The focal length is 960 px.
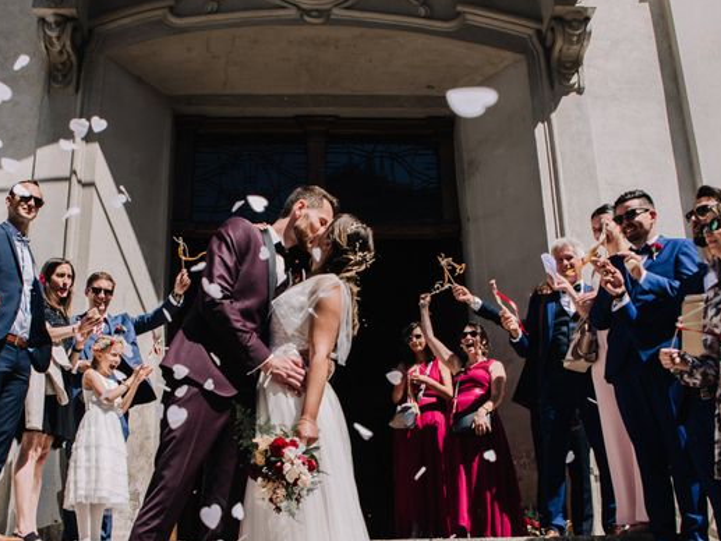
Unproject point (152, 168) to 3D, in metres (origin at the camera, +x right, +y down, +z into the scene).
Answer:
(-2.14, -1.05, 9.80)

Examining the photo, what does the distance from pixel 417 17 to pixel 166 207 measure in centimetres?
321

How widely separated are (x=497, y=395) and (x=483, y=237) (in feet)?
8.75

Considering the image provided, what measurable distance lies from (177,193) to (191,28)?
1720mm

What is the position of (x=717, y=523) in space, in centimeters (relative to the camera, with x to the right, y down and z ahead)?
(168, 119, 460)

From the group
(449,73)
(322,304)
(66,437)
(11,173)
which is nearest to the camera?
(322,304)

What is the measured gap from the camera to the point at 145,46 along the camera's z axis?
31.4 ft

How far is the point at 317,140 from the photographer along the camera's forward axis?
10423 mm

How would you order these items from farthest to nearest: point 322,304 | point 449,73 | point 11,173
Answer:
point 449,73 → point 11,173 → point 322,304

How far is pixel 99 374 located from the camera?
690cm

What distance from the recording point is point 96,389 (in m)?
6.73

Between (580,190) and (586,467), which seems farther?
(580,190)

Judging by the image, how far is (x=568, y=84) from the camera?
9.25 m

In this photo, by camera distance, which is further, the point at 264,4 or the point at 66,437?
the point at 264,4

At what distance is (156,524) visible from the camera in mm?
3896

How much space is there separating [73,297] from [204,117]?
3102mm

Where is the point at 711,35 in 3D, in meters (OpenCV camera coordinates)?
(3.37, -2.25, 9.34)

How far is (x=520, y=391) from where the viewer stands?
7411 mm

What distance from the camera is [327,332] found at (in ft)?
13.6

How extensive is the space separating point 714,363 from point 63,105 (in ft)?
21.5

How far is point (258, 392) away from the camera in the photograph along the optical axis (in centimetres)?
415

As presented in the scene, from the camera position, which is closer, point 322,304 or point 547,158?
point 322,304

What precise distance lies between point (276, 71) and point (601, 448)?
5625mm
